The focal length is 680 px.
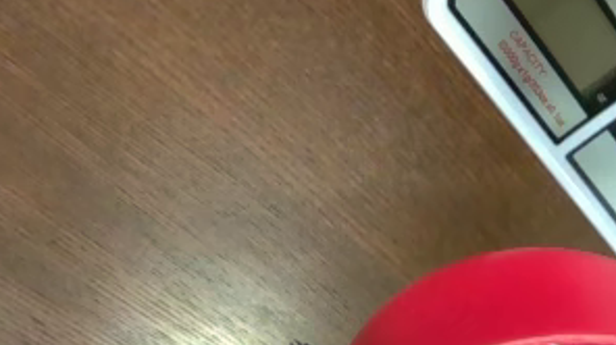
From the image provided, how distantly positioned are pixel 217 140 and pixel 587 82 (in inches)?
4.91

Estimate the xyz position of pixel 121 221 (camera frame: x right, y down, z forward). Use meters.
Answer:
(-0.064, 0.017, 0.237)

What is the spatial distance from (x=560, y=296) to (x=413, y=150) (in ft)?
0.532

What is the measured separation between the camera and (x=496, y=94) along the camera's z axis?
0.718 feet

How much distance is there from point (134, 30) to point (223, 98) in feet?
0.114

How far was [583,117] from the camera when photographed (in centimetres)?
22.4

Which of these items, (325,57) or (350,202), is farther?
(350,202)

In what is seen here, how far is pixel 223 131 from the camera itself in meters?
0.228

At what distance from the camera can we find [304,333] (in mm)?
267

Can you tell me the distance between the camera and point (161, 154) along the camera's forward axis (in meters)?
0.228

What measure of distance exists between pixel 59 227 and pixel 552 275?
0.625 feet

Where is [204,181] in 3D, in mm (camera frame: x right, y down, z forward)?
(-35, 3, 234)

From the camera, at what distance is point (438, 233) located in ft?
0.838

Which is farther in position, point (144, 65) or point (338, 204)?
point (338, 204)

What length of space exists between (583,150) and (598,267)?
0.159 metres

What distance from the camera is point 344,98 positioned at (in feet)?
0.748

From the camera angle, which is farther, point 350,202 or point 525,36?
point 350,202

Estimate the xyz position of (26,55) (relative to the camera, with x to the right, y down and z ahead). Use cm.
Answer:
(-8.5, -3.6, 20.9)

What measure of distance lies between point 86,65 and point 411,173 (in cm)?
11.5

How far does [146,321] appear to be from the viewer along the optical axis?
255mm

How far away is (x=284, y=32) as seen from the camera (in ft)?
0.709
